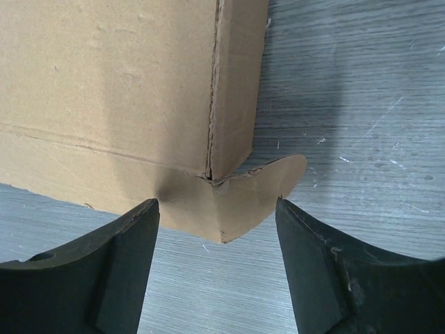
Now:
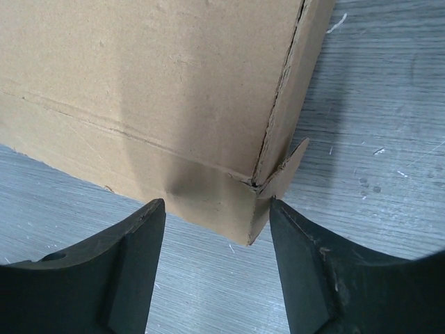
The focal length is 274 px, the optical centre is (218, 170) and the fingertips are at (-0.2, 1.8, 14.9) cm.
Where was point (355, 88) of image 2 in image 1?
[290, 84]
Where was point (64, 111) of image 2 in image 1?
[34, 136]
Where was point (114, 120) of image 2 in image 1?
[78, 137]
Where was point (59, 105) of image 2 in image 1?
[29, 130]
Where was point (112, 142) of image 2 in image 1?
[80, 158]
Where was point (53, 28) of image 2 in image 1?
[13, 61]
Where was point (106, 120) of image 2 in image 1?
[72, 138]
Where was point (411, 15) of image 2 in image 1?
[326, 14]
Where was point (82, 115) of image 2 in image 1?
[50, 136]
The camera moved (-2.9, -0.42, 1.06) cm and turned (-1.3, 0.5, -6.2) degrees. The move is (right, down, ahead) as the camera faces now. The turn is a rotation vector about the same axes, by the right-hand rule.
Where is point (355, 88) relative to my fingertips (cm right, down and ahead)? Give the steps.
Same point in image 1: (290, 84)
Lens distortion: small
Without the rotation = (290, 84) rotated by (1.3, -0.5, 6.2) degrees = (297, 86)
Disparity in x = 297 - 355 = -58 px
Pixels from centre = 297 - 218 = 79 px
Depth = (focal length · move right - pixels from centre · move ahead) / disparity = (274 · (-2.9) - 79 · 1.06) / (-58) = (-794.6 - 83.74) / (-58) = -878.34 / (-58) = 15.1 cm
Right of the camera = (x - centre x) · depth / focal length = (355 - 218) · 15.1 / 274 = 7.5 cm
Down from the camera = (y - centre y) · depth / focal length = (88 - 170) · 15.1 / 274 = -4.5 cm
From the fingertips = (right, down, depth) - fingertips = (7.5, -4.5, 15.1) - (-0.2, 1.8, 14.9) = (7.7, -6.3, 0.2) cm
Is that point where the fingertips would close? no
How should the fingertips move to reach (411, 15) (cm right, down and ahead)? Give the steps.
Same point in image 1: (326, 14)
Lens distortion: small
Without the rotation = (326, 14) rotated by (1.3, -0.5, 6.2) degrees = (341, 19)
Disparity in x = 341 - 411 = -70 px
Pixels from centre = 341 - 218 = 123 px
Depth = (focal length · move right - pixels from centre · move ahead) / disparity = (274 · (-2.9) - 123 · 1.06) / (-70) = (-794.6 - 130.38) / (-70) = -924.98 / (-70) = 13.2 cm
Right of the camera = (x - centre x) · depth / focal length = (411 - 218) · 13.2 / 274 = 9.3 cm
Down from the camera = (y - centre y) · depth / focal length = (15 - 170) · 13.2 / 274 = -7.5 cm
From the fingertips = (right, down, depth) - fingertips = (9.3, -7.5, 13.2) - (-0.2, 1.8, 14.9) = (9.5, -9.3, -1.7) cm
Is that point where the fingertips would close? no
